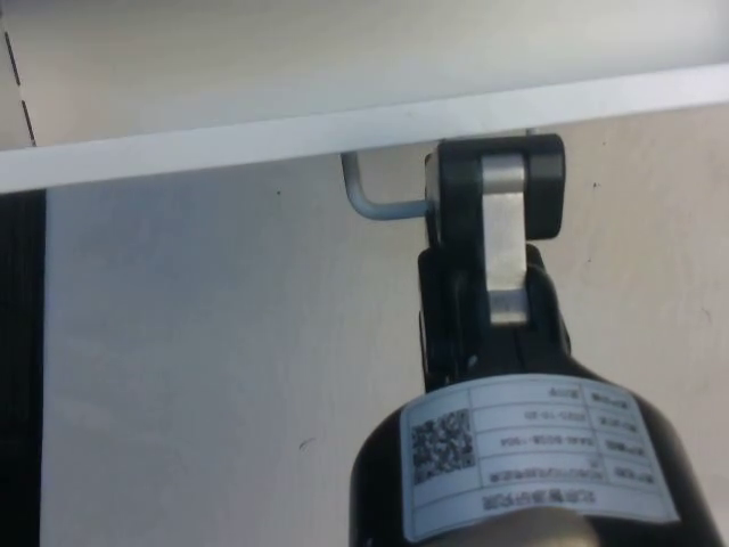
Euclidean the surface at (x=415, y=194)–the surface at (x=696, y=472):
34.9cm
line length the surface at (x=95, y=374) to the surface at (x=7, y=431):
103.2cm
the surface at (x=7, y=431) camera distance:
144.9cm
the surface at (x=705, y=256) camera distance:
55.1cm
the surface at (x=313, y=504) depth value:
62.2cm
